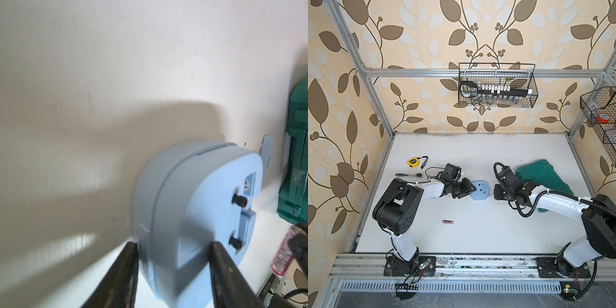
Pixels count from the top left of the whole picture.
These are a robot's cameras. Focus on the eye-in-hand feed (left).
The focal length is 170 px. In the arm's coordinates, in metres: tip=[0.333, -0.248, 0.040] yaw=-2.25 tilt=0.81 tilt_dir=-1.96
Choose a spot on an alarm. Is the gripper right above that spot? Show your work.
Alarm: pixel (181, 191)
Going straight down, the gripper lands at: (173, 250)
Error right in the picture: about -0.001 m
Error up in the picture: about 0.036 m
Picture right, in the arm's axes = (cos(yaw), sin(yaw)) = (cos(-2.25), sin(-2.25)) = (-0.628, -0.778)
Picture up, in the arm's axes = (-sin(yaw), cos(yaw)) = (0.778, -0.628)
Move = error right * picture right + error up * picture up = -0.001 * (-0.628, -0.778) + 0.036 * (0.778, -0.628) = (0.029, -0.022) m
New position = tip + move = (0.333, -0.248) + (0.029, -0.022) = (0.362, -0.270) m
Length of the move = sqrt(0.029^2 + (-0.022)^2) = 0.036 m
Lined up (within 0.02 m)? 0.036 >= 0.02, so no
